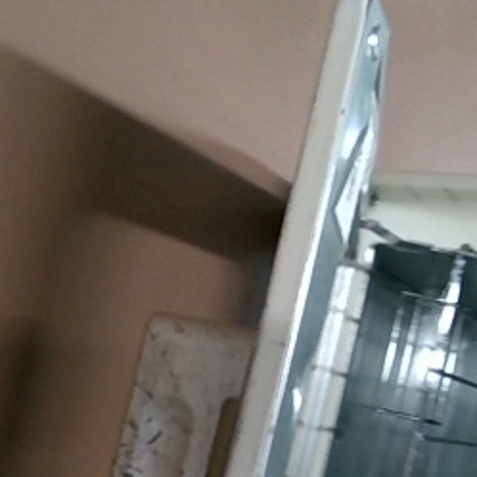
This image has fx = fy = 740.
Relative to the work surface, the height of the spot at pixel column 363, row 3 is 0.10 meters.
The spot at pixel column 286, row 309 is 0.10 meters above the work surface.
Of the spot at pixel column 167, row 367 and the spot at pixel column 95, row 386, the spot at pixel column 167, row 367 is higher.
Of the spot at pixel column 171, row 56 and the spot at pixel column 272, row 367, the spot at pixel column 171, row 56 is lower.
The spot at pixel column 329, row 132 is 0.10 meters above the work surface.
